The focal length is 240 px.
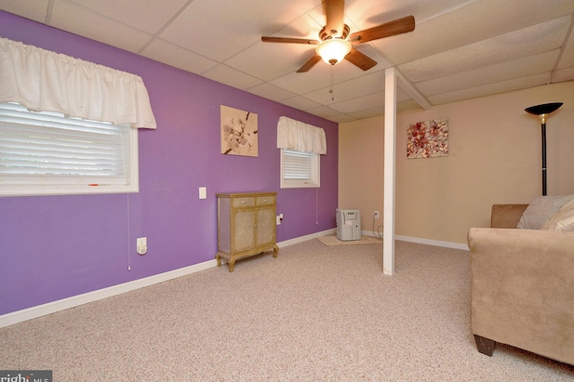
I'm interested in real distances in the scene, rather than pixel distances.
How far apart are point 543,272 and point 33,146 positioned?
3484 millimetres

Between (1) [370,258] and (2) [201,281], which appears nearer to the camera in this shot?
(2) [201,281]

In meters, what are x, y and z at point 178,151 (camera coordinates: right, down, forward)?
(-1.23, -0.44, 2.75)

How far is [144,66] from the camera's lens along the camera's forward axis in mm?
2483

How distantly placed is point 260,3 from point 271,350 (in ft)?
7.72

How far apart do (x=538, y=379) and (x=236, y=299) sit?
1.98 meters

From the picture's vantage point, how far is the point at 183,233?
9.25 feet

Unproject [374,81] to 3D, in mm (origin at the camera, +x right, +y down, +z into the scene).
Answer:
(1096, -1374, 3070)

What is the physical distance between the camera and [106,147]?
230cm

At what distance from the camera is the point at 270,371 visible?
134cm

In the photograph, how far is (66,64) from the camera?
6.58 ft

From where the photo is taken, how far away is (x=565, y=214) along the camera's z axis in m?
1.45

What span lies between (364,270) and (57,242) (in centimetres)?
299

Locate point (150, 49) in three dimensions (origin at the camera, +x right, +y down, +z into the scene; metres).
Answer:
(-1.31, -1.36, 2.35)

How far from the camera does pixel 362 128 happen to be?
4.89 m

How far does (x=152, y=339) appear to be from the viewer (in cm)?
161

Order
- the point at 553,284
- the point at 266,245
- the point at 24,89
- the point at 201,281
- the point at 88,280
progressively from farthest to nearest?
the point at 266,245 → the point at 201,281 → the point at 88,280 → the point at 24,89 → the point at 553,284

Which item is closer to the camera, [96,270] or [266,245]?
[96,270]

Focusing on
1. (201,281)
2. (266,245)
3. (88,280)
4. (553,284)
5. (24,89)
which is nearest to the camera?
(553,284)

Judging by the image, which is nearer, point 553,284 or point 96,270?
point 553,284

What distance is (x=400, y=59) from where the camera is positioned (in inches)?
101

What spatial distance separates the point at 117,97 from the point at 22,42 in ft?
2.15

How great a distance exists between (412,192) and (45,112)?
15.9 ft
